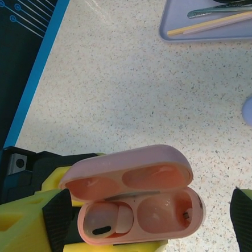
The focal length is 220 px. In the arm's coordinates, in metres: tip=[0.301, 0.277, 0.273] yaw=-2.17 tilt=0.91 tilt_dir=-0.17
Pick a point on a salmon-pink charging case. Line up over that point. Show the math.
Salmon-pink charging case: pixel (140, 215)
Going straight down, the gripper lands at: (157, 200)
Offset right in the image ≈ -0.008 m
Offset up in the image ≈ -0.006 m
Image right, in the arm's axes = (cos(yaw), sin(yaw)) = (cos(-2.17), sin(-2.17)) = (-0.564, -0.826)
Image up, in the arm's axes = (-sin(yaw), cos(yaw)) = (0.826, -0.564)
Move = offset right * image right + offset up * image up = -0.008 * (-0.564, -0.826) + (-0.006) * (0.826, -0.564) = (0.000, 0.010) m
Goal = tip + move = (0.301, 0.277) + (0.000, 0.010) = (0.301, 0.287) m
Length of the move = sqrt(0.000^2 + 0.010^2) = 0.010 m
Lined up before moving (within 0.02 m)? 0.010 < 0.02, so yes
